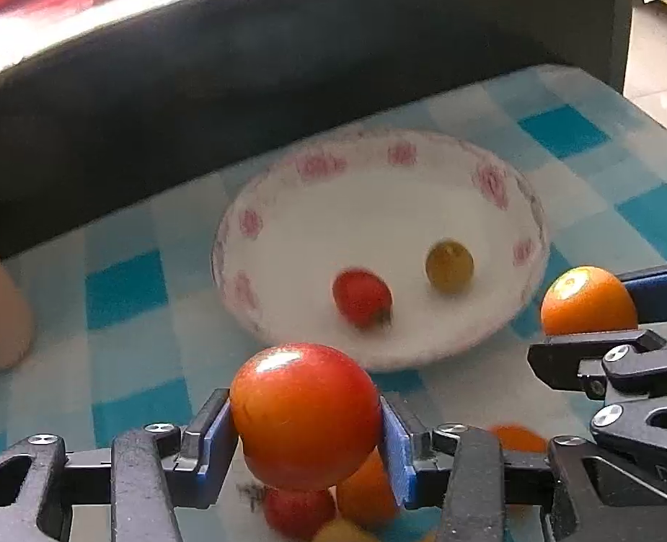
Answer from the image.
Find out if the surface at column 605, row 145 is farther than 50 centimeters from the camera no
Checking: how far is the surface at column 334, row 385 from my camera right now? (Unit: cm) ~12.5 centimeters
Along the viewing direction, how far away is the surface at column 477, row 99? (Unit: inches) ~15.8 inches
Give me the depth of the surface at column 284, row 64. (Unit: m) ~0.345 meters
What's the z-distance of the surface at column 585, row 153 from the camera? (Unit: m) ~0.349 meters
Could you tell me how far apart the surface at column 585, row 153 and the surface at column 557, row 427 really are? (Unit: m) ~0.215 meters
